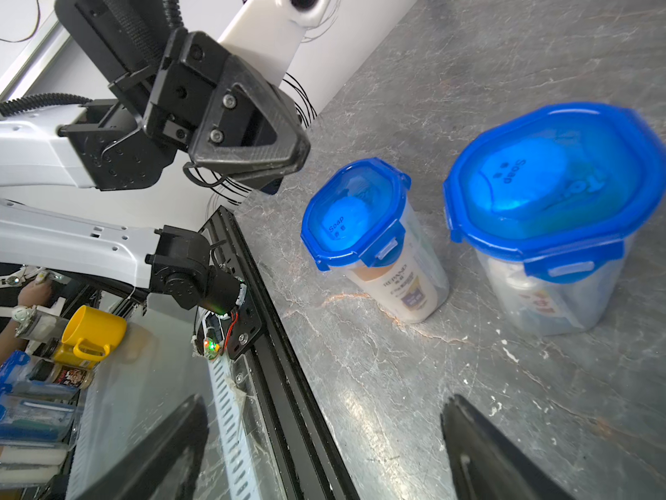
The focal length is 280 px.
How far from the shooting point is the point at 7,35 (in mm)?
426

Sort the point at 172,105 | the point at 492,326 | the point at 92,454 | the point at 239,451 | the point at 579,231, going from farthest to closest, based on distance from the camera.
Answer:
the point at 92,454 > the point at 239,451 > the point at 492,326 > the point at 172,105 > the point at 579,231

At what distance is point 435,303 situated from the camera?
0.27 metres

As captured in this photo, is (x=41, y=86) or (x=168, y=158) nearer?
(x=168, y=158)

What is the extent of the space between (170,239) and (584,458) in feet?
1.50

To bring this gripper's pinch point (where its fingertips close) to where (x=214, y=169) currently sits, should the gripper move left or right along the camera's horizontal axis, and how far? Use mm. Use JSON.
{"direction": "left", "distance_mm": 77}

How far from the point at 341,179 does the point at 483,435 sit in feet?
0.60

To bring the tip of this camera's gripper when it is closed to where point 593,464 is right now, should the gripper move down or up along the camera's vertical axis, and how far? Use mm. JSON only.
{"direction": "down", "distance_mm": 77}

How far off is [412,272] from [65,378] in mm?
830

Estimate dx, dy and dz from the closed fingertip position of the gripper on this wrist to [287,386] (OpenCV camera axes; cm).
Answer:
(-5.5, 10.6, 24.8)

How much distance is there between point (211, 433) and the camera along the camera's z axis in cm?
36.7

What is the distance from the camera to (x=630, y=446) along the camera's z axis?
177 millimetres

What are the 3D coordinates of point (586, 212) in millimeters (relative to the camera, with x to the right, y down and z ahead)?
(105, -15, 118)

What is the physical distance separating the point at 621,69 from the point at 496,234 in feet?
1.03

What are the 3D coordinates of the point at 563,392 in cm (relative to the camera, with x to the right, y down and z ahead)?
(16.6, 9.6, 20.5)

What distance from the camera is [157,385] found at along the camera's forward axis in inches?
19.35

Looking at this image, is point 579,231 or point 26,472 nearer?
point 579,231

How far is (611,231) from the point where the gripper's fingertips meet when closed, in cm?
12.5

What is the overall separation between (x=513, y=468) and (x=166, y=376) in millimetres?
564

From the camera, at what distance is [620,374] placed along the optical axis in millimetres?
194

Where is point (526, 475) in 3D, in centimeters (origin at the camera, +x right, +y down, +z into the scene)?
(4.3, 4.6, 6.3)

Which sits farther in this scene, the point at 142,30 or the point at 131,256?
the point at 131,256

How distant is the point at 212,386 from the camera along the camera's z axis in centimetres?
40.9

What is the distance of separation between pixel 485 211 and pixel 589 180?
0.04 m

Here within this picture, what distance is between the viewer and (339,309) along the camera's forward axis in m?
0.35

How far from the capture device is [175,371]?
48.0cm

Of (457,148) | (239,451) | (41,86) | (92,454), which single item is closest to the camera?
(239,451)
